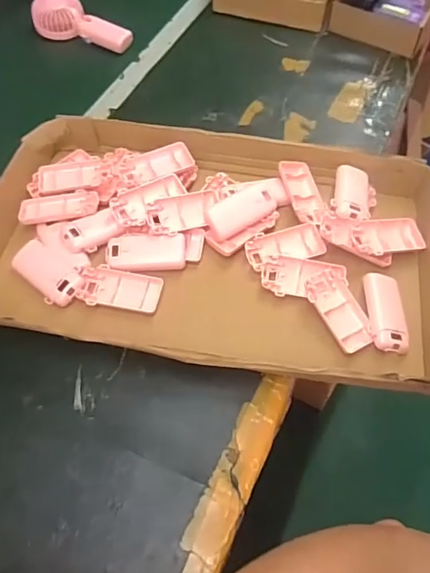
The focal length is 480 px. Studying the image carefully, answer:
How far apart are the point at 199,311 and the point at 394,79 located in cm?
53.1

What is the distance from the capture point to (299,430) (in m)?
1.157

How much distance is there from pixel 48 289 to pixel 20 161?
186 mm

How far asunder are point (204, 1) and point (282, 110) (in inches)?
12.66

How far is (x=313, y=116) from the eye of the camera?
2.433ft

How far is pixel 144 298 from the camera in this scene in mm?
551

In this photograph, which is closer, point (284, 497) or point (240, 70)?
point (240, 70)

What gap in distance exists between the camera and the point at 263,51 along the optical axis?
32.33 inches

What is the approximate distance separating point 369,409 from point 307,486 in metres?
0.230

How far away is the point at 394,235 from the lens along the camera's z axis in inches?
23.26

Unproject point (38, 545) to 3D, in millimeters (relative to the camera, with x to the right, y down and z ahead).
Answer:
(-154, 226, 426)

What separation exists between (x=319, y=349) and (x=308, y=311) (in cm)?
4.6

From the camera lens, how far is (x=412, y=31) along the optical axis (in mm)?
778

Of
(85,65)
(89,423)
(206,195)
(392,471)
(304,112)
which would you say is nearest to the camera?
(89,423)

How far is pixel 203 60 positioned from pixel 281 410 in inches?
23.74

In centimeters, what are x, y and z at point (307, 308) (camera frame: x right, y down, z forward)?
(10.4, 2.5, 54.3)

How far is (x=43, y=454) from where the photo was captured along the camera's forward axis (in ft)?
1.553

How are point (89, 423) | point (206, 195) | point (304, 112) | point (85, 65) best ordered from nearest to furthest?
point (89, 423), point (206, 195), point (304, 112), point (85, 65)

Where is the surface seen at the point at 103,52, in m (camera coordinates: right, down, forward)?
(-0.198, -0.415, 0.858)

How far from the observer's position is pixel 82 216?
59.5cm

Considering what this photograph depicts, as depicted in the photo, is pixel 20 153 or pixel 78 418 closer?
pixel 78 418

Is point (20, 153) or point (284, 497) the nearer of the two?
point (20, 153)

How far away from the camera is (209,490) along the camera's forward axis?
0.446 meters
